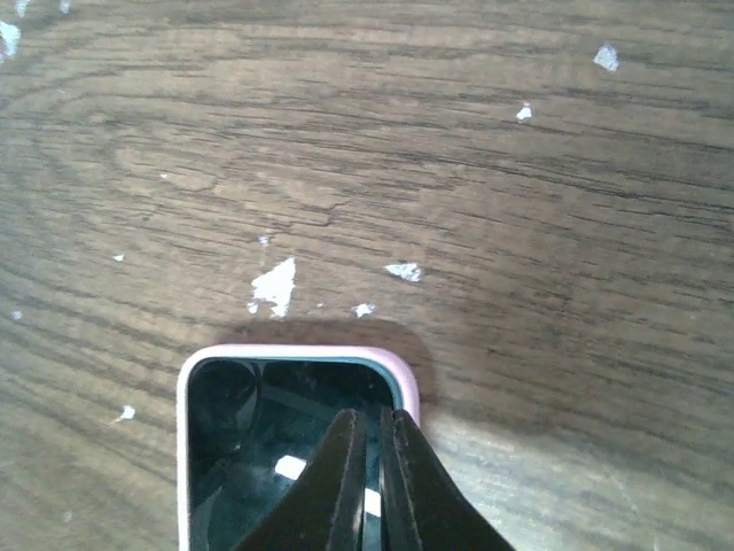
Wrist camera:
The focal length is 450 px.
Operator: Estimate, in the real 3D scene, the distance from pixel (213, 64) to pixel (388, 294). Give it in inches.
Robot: 3.9 inches
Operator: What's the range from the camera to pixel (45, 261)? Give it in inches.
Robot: 7.0 inches
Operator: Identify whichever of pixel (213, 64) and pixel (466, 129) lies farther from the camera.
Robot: pixel (213, 64)
